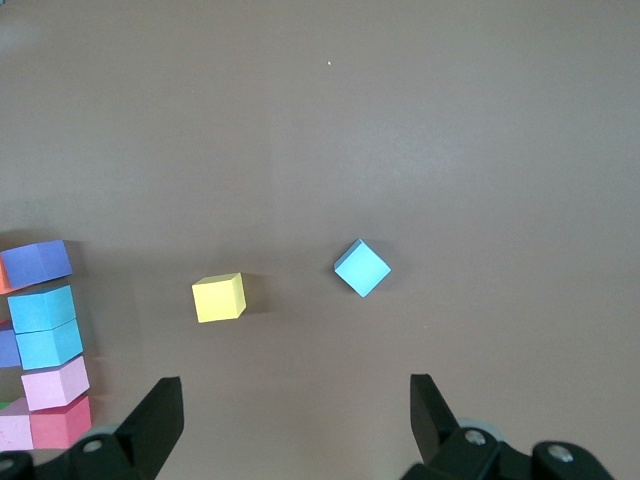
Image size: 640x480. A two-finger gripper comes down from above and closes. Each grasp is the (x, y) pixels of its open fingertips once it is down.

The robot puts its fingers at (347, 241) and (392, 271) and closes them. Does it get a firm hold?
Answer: Yes

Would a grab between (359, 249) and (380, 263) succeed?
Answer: No

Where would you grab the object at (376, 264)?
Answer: [[340, 283], [383, 249]]

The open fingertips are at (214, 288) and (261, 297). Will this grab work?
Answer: No

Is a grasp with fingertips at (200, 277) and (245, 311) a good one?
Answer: Yes

